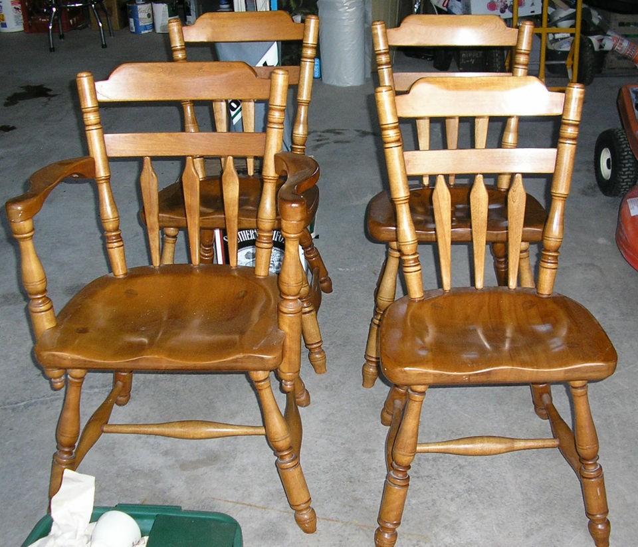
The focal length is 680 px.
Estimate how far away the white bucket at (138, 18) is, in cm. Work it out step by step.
Edge pixels: (140, 2), (140, 34)
Real span: about 30.2 cm
Apparent span = 34 - 2 = 32 px
Depth = focal length * real span / apparent span = 680 * 30.2 / 32 = 641.8 cm
